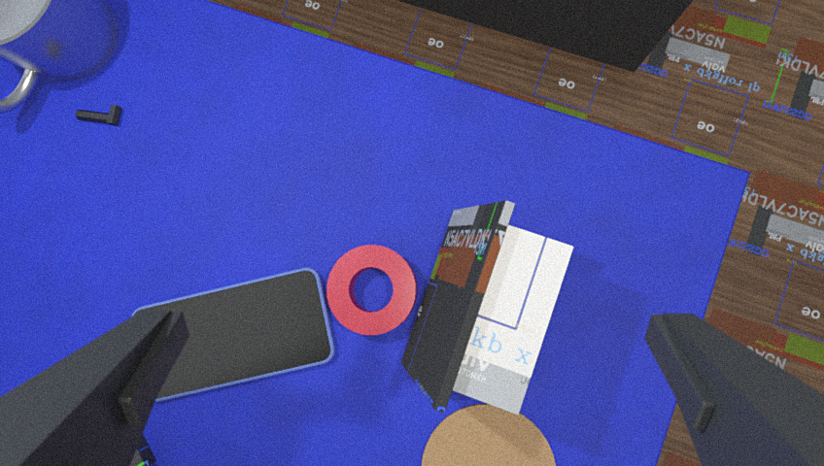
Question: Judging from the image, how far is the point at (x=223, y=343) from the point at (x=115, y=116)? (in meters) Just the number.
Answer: 0.200

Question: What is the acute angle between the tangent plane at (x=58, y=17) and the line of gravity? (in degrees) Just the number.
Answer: 3

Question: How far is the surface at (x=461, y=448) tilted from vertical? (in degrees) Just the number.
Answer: 90

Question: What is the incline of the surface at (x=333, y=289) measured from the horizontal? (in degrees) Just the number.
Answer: 0

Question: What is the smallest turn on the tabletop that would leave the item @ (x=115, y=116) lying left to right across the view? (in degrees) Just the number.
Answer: 9

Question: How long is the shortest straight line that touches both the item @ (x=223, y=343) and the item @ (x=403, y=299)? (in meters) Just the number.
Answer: 0.006

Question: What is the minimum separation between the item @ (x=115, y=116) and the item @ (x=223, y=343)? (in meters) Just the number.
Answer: 0.146

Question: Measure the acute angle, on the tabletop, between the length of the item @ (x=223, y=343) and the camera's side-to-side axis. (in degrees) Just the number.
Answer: 13

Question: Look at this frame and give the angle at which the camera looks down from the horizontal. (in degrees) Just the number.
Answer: 82

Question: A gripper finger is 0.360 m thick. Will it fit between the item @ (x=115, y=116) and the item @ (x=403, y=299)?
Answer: No

